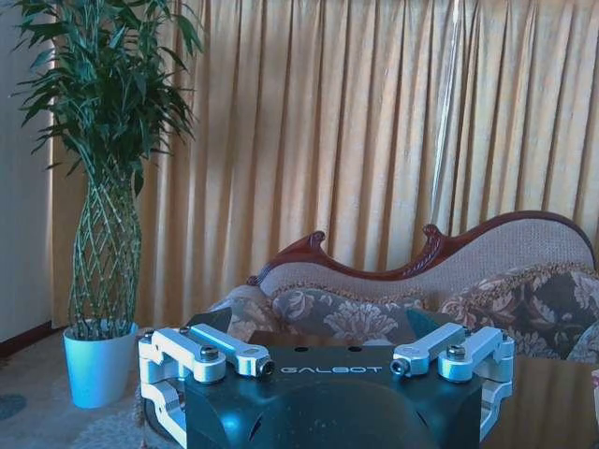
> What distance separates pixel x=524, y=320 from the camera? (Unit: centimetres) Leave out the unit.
153
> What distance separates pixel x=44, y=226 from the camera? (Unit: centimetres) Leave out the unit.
241
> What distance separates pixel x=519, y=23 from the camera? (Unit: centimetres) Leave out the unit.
225
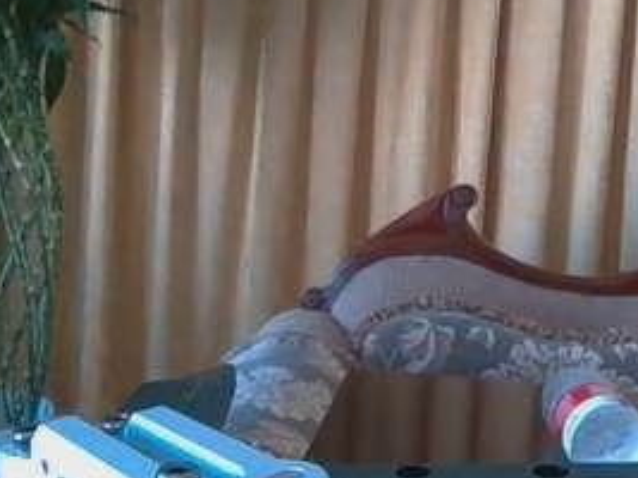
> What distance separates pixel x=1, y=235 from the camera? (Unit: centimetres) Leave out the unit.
211
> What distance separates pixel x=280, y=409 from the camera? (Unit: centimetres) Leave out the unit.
150
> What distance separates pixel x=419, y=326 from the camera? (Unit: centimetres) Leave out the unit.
186
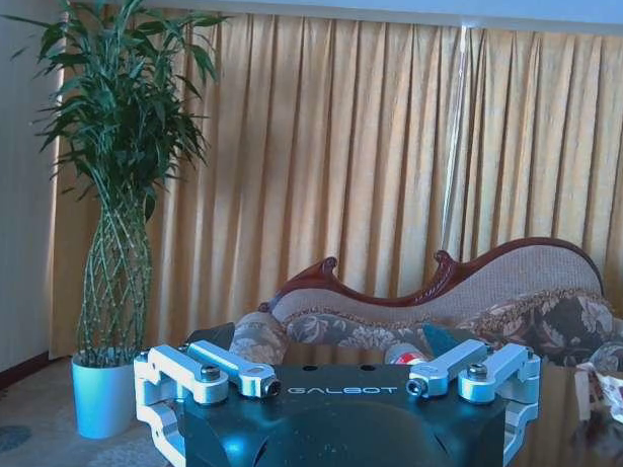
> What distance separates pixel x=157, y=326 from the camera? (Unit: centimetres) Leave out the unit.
258
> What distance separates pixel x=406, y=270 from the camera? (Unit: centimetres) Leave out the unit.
254
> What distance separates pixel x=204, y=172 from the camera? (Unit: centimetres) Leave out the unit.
256
